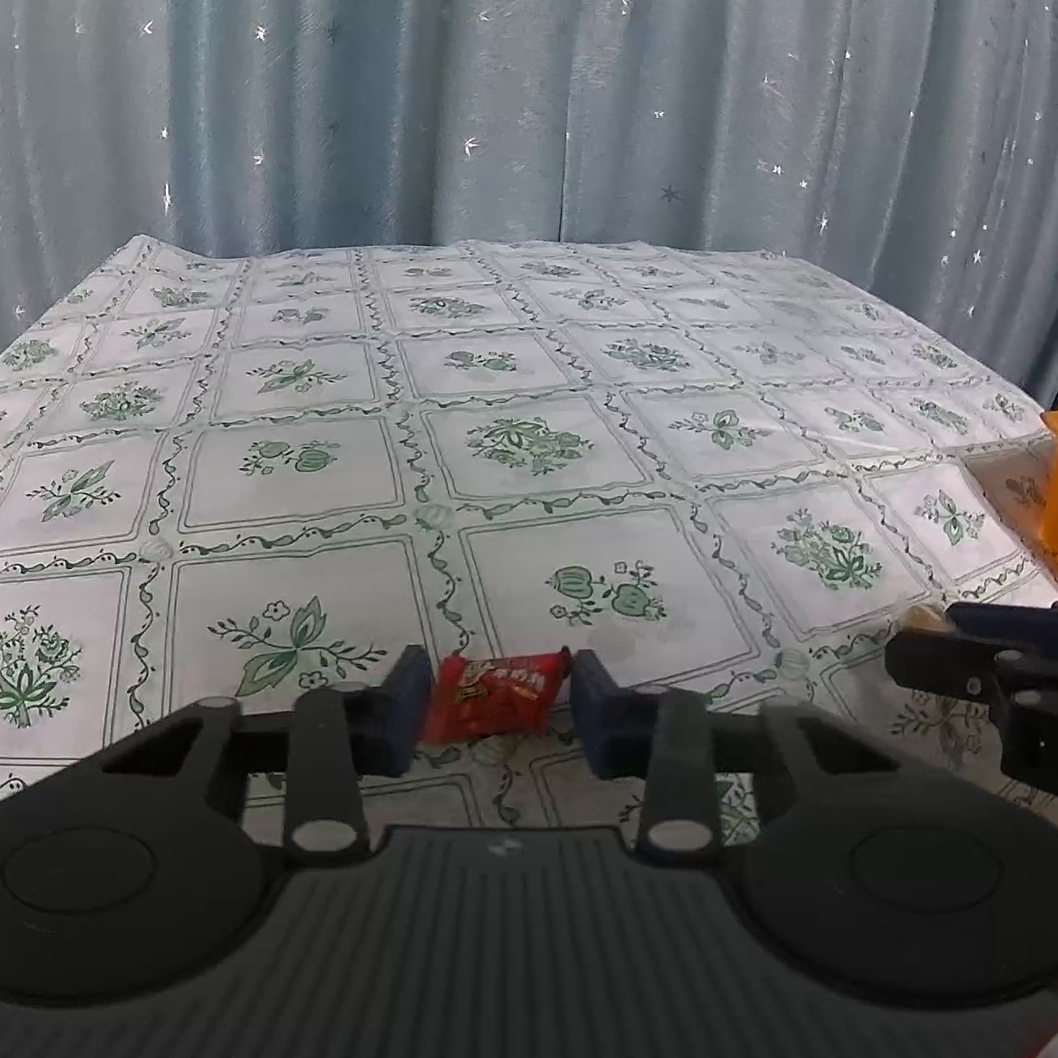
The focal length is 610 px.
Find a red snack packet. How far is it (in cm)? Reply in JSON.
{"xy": [495, 701], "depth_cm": 15.4}
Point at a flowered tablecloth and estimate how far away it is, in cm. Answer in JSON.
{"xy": [519, 456], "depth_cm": 25.4}
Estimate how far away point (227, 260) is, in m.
0.476
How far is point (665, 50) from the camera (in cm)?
51.4
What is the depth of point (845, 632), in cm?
19.0
